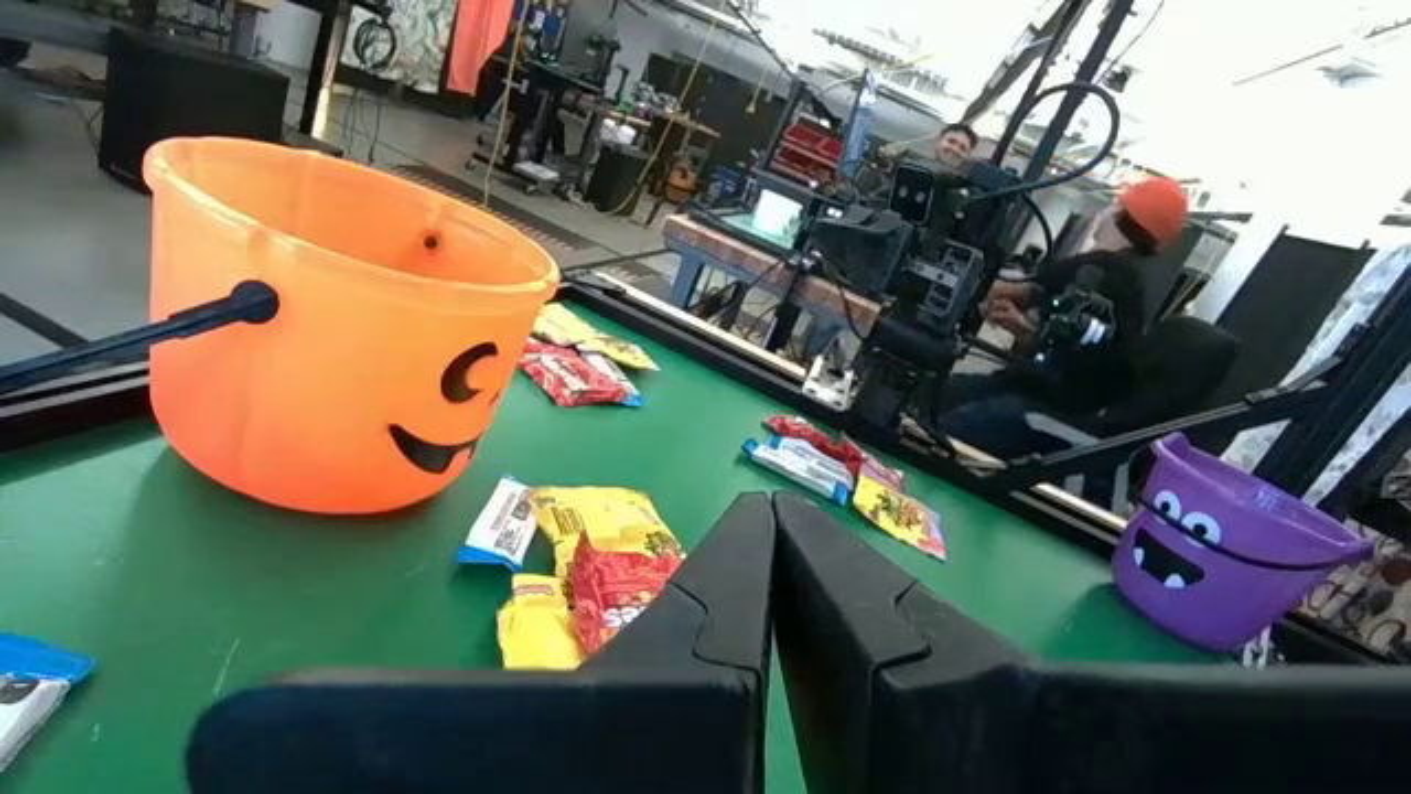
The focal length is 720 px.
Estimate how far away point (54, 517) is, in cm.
27.6
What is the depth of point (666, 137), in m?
5.334
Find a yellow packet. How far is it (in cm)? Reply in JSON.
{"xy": [541, 647], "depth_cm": 30.0}
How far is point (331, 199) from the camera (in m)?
0.393
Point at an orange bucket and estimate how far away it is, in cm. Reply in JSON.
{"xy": [325, 406], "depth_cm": 28.9}
